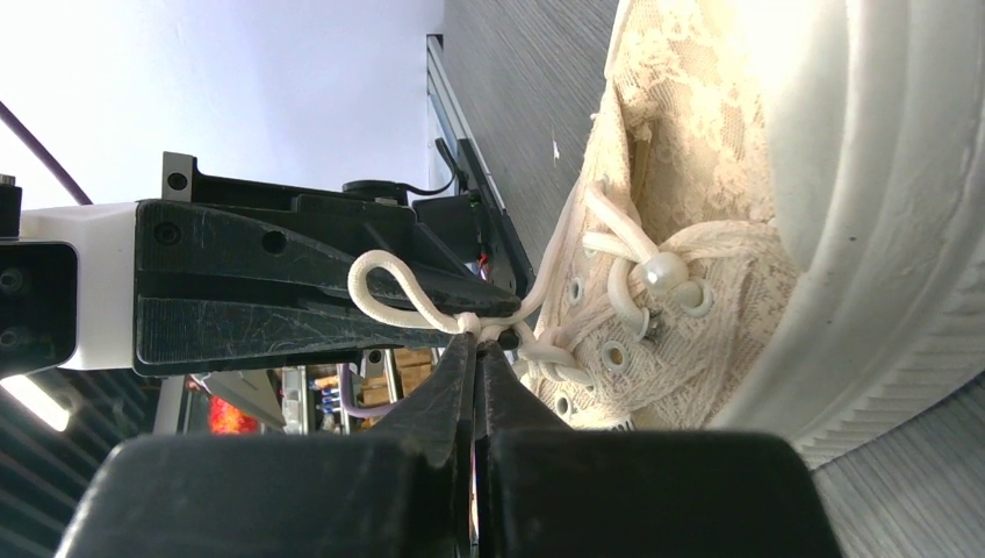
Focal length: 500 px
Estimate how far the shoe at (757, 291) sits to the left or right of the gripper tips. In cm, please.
right: 5

